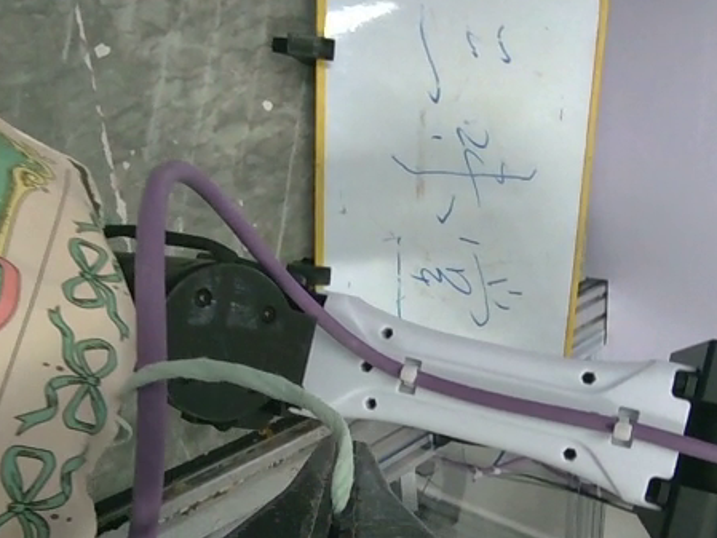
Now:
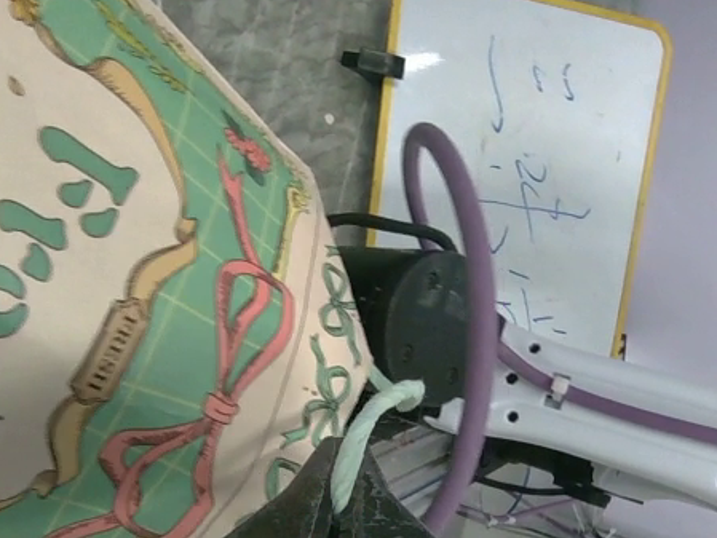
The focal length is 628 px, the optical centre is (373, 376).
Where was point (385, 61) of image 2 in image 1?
[314, 44]
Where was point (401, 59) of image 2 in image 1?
[330, 41]
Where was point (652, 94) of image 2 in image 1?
[591, 48]
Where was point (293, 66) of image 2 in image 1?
[223, 58]
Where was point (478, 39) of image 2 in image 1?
[407, 10]
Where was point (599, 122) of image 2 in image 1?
[539, 81]
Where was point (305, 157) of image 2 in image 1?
[247, 146]
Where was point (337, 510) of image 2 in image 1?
on the gripper
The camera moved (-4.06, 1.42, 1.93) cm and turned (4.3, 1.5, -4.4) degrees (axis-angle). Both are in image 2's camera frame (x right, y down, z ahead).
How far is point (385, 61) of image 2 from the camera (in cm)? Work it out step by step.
In image 1: (314, 44)
Lens distortion: small
With the camera's turn undone = (314, 44) rotated by (-4.3, -1.5, 4.4) degrees = (323, 97)
Shift in x = 323 - 385 = -62 px
Pixels from centre = 323 - 373 = -50 px
Depth = (focal length · move right - pixels from centre · move ahead) / shift = (628 · (-4.06) - (-50) · 1.93) / (-62) = (-2549.68 - (-96.5)) / (-62) = -2453.18 / (-62) = 39.6 cm
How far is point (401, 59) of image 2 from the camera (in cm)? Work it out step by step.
In image 1: (330, 41)
Lens distortion: small
With the camera's turn undone = (330, 41) rotated by (-4.3, -1.5, 4.4) degrees = (339, 96)
Shift in x = 339 - 401 = -62 px
Pixels from centre = 339 - 373 = -34 px
Depth = (focal length · move right - pixels from centre · move ahead) / shift = (628 · (-4.06) - (-34) · 1.93) / (-62) = (-2549.68 - (-65.62)) / (-62) = -2484.06 / (-62) = 40.1 cm
